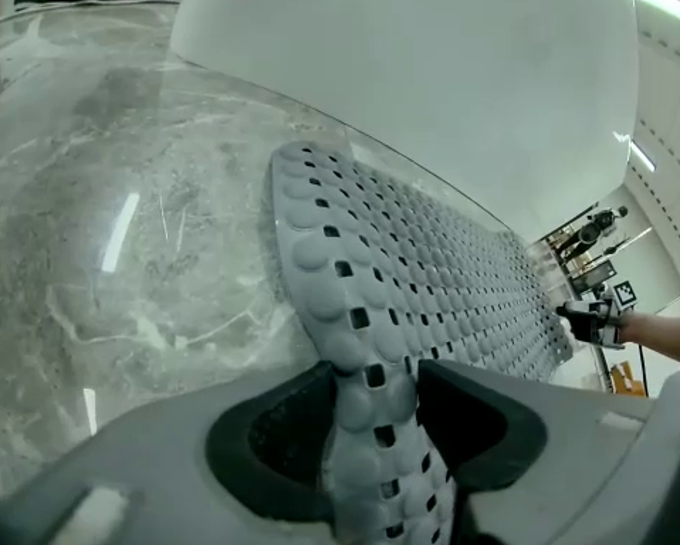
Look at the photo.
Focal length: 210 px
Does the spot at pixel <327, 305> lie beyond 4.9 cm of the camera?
yes
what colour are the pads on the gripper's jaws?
The jaw pads are black.
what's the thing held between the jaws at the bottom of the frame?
a bumpy mat with holes
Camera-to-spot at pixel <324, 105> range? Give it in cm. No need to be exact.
26
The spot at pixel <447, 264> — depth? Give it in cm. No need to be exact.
18
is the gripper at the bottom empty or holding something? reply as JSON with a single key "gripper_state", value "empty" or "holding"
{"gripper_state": "holding"}
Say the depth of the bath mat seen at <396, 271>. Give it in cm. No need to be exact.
14
